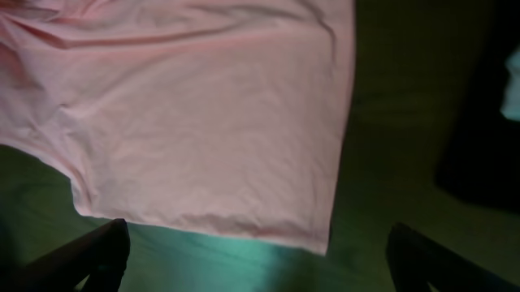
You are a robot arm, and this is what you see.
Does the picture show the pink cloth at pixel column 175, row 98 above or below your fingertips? above
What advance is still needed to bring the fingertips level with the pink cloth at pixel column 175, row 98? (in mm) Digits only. 285
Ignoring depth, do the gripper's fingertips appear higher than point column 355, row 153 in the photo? no
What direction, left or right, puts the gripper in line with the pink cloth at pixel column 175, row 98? left
